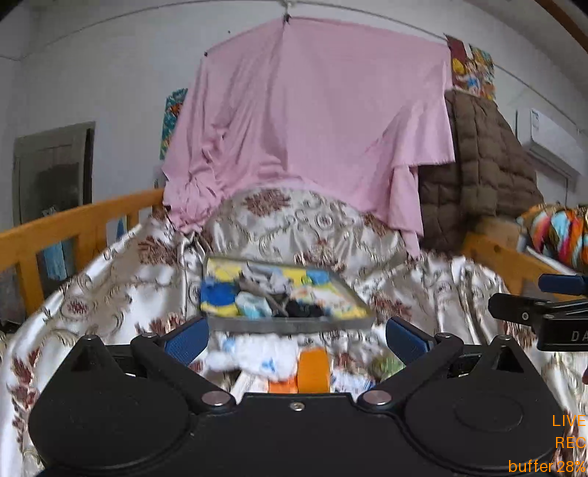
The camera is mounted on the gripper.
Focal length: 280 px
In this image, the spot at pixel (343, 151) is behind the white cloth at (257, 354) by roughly 80.3 centimeters.
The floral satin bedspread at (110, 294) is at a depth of 35.7 centimeters.
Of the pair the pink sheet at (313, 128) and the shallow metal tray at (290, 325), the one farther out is the pink sheet.
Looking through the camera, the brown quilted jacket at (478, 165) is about 71.4 centimeters away.
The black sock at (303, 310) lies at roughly 51.7 centimeters from the camera.
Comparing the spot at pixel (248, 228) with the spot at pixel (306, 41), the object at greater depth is the spot at pixel (306, 41).
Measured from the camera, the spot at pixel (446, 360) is 7.1 centimeters away.
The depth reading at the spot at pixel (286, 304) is 52.3 centimeters.
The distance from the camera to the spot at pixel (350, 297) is 64.9 centimeters.
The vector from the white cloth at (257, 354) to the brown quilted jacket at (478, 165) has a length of 84.5 centimeters.
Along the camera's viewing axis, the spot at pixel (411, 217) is 88.3 centimeters out.
